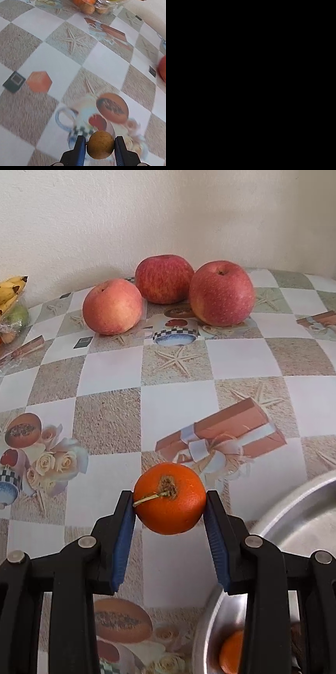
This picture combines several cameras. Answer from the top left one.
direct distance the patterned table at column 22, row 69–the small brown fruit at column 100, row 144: 13.1 cm
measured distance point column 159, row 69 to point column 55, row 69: 21.4 cm
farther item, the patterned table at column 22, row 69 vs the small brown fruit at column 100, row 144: the patterned table
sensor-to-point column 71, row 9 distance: 25.4 cm
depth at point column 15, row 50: 17.7 cm
